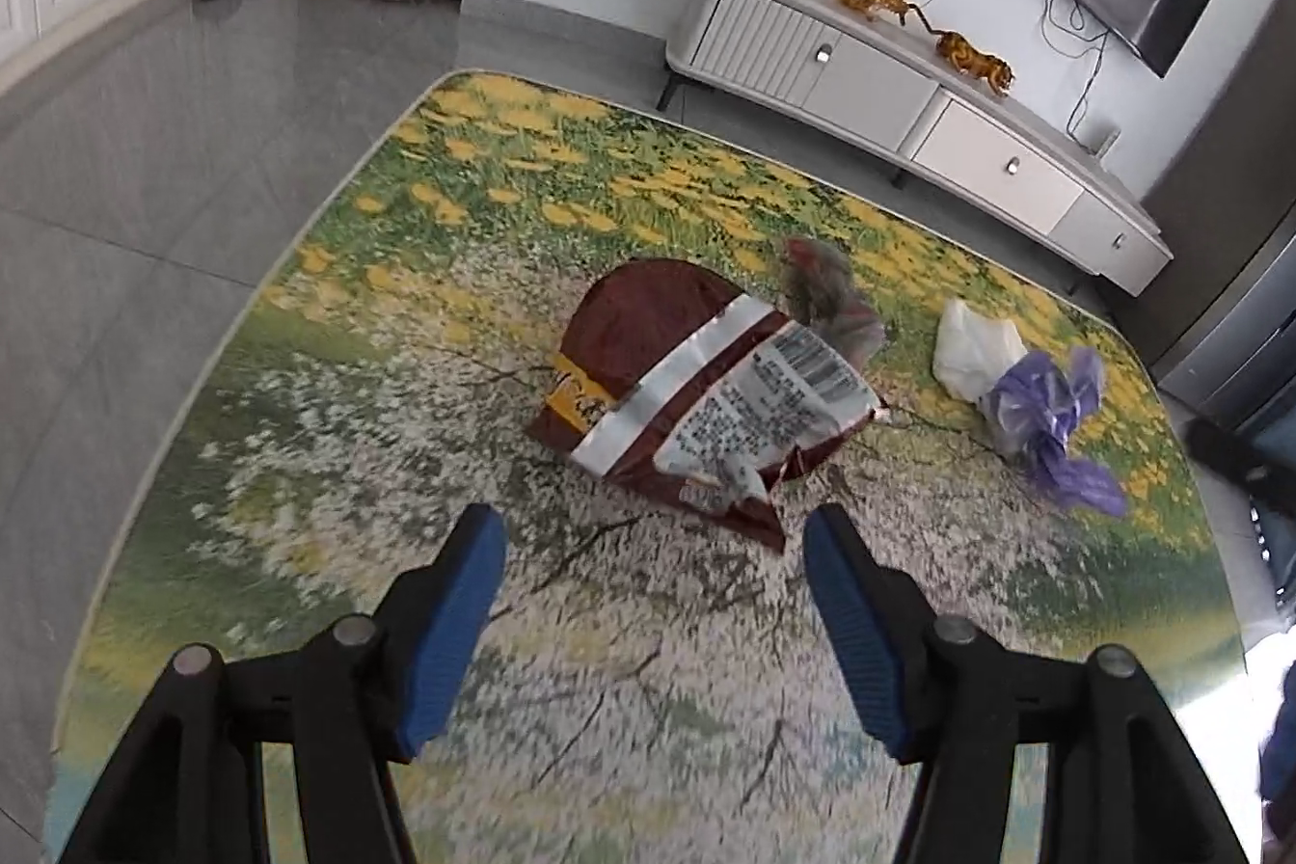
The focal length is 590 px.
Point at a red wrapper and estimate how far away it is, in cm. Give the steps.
Pixel: (692, 397)
Edge pixels: (570, 322), (811, 469)
Apparent size = sqrt((811 - 570)^2 + (469 - 322)^2) = 282 px
True size ≈ 8.7 cm
Depth = focal length * true size / apparent size = 590 * 8.7 / 282 = 18.2 cm
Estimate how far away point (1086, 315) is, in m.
0.408
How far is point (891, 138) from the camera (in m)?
1.352
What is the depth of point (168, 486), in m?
0.120
